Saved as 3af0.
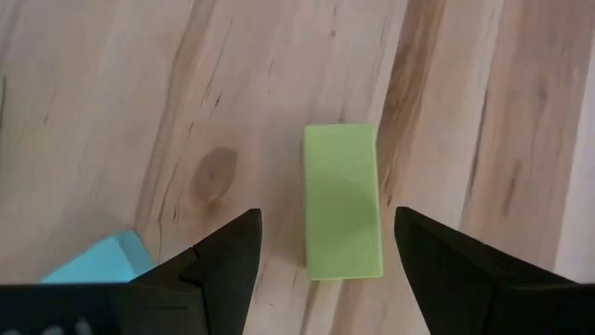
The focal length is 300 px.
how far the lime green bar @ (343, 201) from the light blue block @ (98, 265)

9.9 centimetres

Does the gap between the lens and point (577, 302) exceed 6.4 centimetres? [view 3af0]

No

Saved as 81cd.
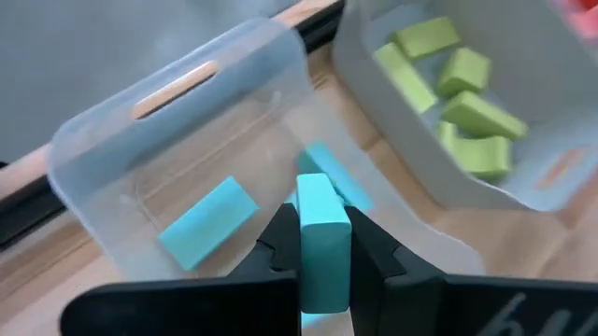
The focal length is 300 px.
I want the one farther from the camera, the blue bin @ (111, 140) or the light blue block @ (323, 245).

The blue bin

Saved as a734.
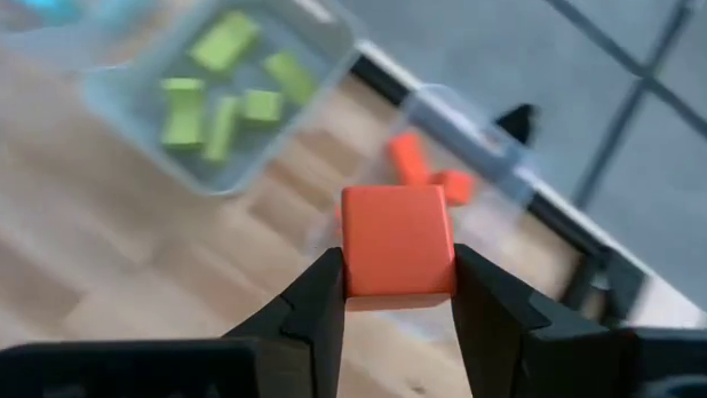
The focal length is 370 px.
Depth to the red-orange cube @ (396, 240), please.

10.0 centimetres

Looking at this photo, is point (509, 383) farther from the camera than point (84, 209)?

No

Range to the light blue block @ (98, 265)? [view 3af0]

11.6 centimetres

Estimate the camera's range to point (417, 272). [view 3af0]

8.8 centimetres

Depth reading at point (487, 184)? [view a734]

42.0 centimetres

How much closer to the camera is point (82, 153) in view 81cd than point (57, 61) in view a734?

18.9 centimetres

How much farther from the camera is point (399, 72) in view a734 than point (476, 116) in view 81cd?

15.7 centimetres

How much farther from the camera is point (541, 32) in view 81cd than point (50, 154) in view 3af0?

9.9 centimetres

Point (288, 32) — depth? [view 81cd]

16.9 centimetres

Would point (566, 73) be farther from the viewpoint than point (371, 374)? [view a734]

Yes

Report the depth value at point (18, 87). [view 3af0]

13.9 centimetres

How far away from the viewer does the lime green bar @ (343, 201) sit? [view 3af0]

11.9 centimetres

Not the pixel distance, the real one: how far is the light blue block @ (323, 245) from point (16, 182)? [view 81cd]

21.3 centimetres

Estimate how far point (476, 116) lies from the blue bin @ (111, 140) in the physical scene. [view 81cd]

26.2 centimetres

